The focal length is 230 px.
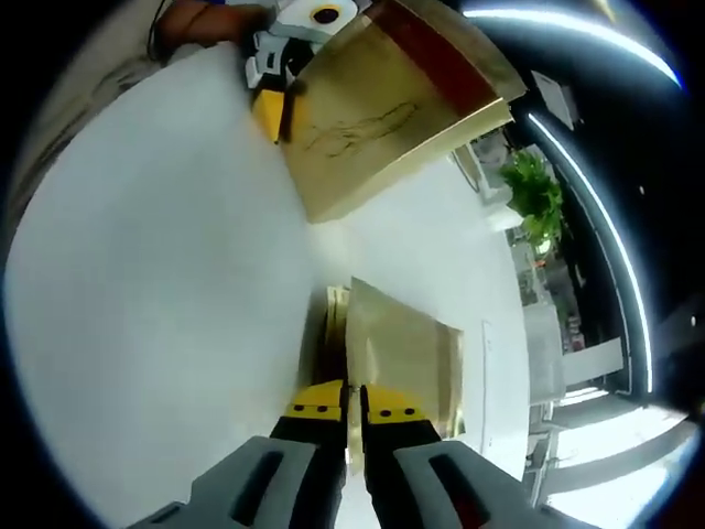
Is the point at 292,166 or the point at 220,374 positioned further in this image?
the point at 292,166

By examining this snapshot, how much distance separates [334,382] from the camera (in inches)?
4.05

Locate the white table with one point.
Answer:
[154,309]

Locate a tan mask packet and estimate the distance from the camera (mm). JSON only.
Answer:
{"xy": [402, 353], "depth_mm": 168}

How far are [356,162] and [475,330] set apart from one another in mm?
325

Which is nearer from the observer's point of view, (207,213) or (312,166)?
(207,213)

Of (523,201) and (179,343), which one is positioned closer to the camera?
(179,343)

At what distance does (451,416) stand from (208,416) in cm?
20.0

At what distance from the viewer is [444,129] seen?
0.093 meters

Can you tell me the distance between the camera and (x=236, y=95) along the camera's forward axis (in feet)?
0.486

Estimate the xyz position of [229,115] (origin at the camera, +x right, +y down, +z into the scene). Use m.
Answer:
(-0.112, -0.131, 0.140)

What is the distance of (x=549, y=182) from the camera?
0.547 m

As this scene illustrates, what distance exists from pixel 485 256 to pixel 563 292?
229.18 inches

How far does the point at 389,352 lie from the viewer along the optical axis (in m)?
0.159

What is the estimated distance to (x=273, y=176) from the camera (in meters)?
0.160

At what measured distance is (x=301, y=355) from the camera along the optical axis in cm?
13.5

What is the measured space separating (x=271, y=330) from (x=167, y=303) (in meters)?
0.063

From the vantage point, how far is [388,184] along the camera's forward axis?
151 millimetres

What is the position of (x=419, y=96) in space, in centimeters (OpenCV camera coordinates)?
(2.9, -9.0, 9.3)
